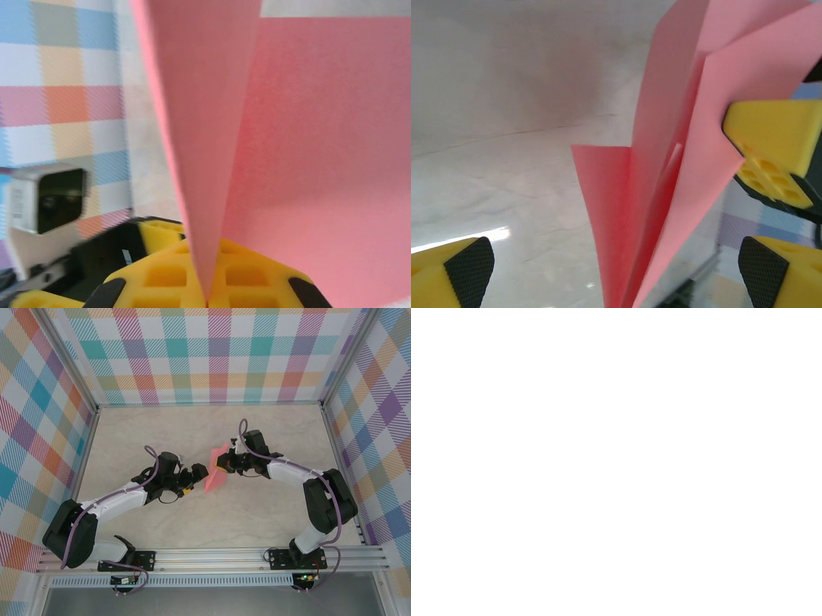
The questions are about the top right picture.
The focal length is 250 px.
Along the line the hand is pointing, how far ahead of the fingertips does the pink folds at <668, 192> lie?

0.025 m.

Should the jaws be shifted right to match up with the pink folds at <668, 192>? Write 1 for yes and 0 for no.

1

